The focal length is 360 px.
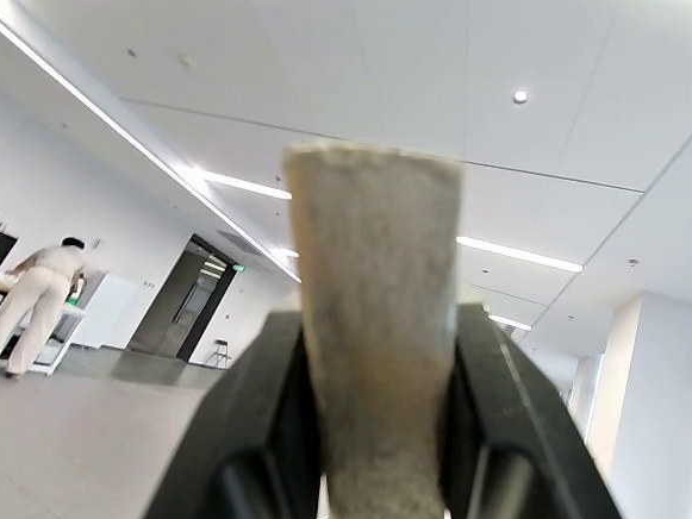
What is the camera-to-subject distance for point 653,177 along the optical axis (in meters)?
1.79

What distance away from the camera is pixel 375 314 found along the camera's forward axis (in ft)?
0.20

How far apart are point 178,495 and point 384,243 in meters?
0.05

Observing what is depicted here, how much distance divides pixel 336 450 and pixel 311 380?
15 mm

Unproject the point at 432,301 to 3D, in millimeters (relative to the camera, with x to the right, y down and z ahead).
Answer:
(15, 7, 61)

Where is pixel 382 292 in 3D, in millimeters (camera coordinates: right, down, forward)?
(6, 6, 60)

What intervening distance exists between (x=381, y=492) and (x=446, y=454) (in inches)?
0.58

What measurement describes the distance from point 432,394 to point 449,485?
18mm

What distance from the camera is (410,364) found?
0.202 feet

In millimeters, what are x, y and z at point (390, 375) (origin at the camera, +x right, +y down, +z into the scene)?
(8, 20, 62)

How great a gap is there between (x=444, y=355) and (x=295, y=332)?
27 millimetres

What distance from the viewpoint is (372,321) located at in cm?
6.1

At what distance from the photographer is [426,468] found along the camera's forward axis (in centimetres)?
6.5

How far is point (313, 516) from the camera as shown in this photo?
6.5cm

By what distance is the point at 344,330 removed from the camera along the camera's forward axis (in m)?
0.06

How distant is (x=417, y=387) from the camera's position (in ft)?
0.20

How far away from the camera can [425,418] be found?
0.06 metres
